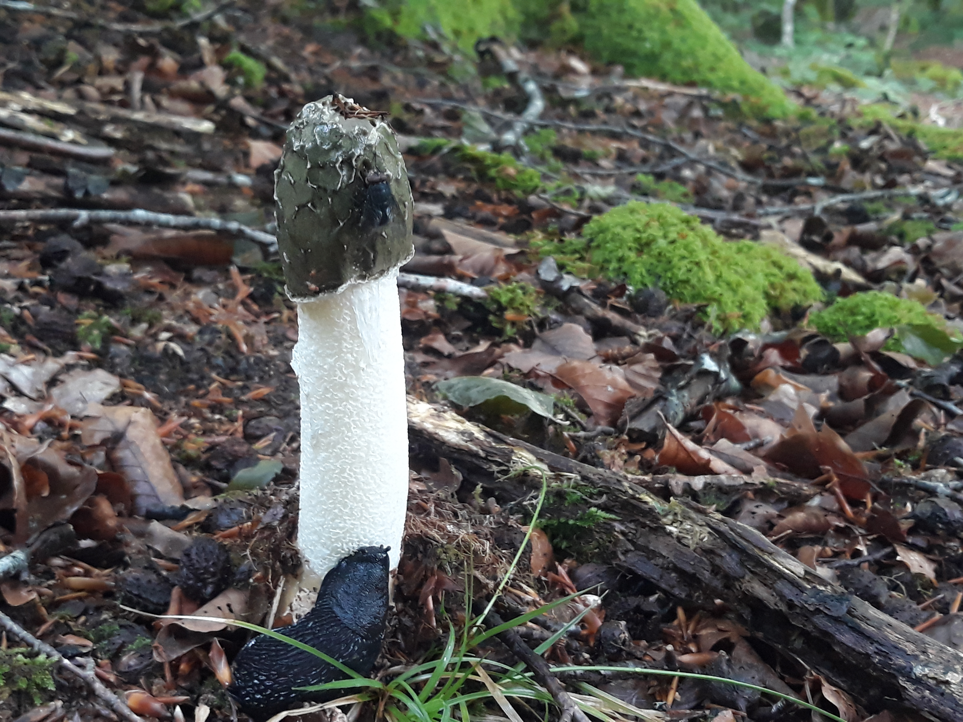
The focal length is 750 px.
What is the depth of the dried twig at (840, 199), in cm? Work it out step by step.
Endpoints: (759, 215), (923, 187)
Actual span ~ 16.6 cm
Span in the image = sqrt((923 - 759)**2 + (215 - 187)**2) = 166 px
Depth = focal length * actual span / span in the image = 750 * 16.6 / 166 = 75.0 cm
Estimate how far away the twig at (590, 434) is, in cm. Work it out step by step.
Endpoints: (570, 438), (614, 429)
Actual span ~ 2.2 cm
Span in the image = sqrt((614 - 570)**2 + (438 - 429)**2) = 45 px
Depth = focal length * actual span / span in the image = 750 * 2.2 / 45 = 36.7 cm
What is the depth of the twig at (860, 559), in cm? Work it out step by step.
Endpoints: (829, 568), (894, 550)
Actual span ~ 2.8 cm
Span in the image = sqrt((894 - 829)**2 + (568 - 550)**2) = 67 px
Depth = focal length * actual span / span in the image = 750 * 2.8 / 67 = 31.3 cm
